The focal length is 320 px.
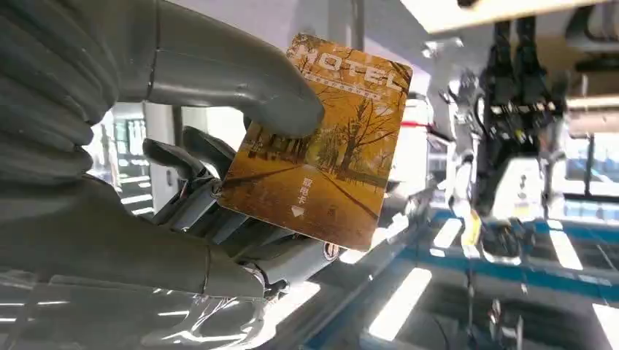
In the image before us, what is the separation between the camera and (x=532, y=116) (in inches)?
71.68

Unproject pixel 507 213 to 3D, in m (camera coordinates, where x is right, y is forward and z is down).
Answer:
(1.125, 1.785, 0.205)

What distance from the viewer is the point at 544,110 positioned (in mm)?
1817

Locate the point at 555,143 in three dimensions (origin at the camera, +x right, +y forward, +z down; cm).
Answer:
(142.9, 182.3, -19.9)

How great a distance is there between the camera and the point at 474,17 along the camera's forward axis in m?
0.445

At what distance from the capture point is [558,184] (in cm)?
184.4

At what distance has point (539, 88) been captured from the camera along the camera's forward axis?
1814 mm

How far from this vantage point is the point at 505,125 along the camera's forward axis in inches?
72.09

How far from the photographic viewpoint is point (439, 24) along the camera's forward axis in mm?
487

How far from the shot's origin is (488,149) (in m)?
1.857

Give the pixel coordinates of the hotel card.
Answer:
(320, 138)
